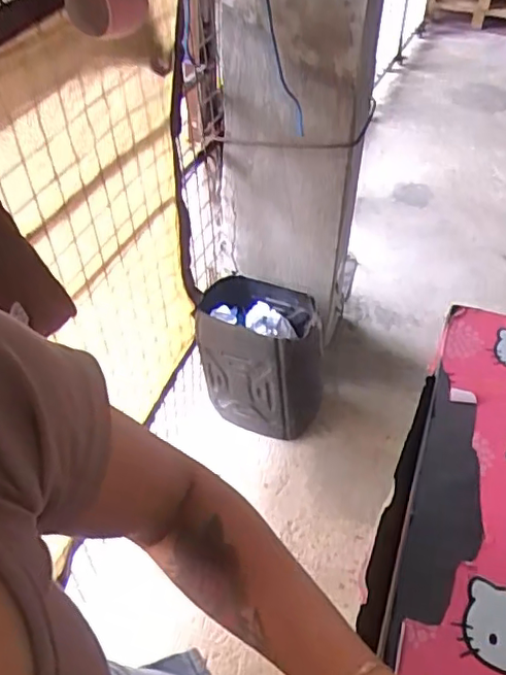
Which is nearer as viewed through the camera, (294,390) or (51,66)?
(51,66)

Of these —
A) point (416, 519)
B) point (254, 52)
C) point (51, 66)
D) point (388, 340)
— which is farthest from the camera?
point (388, 340)

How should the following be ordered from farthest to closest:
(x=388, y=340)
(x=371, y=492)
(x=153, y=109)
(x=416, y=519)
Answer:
(x=388, y=340)
(x=371, y=492)
(x=153, y=109)
(x=416, y=519)

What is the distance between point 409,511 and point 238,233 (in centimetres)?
124.9

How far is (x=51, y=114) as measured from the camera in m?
0.935

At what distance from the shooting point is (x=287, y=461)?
5.578 ft

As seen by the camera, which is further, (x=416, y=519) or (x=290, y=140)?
(x=290, y=140)

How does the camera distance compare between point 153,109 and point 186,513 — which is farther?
point 153,109

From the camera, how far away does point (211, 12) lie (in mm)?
1339

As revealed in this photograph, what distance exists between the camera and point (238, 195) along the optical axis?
1.610m

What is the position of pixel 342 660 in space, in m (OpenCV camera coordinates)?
(0.052, 0.188, 0.353)

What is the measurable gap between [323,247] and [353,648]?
1.359 m

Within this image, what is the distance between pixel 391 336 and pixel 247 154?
0.829 metres

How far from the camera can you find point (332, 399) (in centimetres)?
182.8

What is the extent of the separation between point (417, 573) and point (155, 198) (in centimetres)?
99.0

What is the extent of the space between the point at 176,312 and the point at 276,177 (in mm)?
407

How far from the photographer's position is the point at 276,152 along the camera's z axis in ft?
4.853

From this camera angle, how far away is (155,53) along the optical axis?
117.3 centimetres

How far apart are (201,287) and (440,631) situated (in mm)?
1304

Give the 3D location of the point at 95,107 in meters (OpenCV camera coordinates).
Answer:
(-0.252, -0.367, 1.040)

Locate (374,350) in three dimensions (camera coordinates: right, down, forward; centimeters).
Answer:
(40.2, 4.5, 205.1)

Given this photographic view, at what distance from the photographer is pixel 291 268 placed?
170.4cm

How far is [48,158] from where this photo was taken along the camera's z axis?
956 millimetres
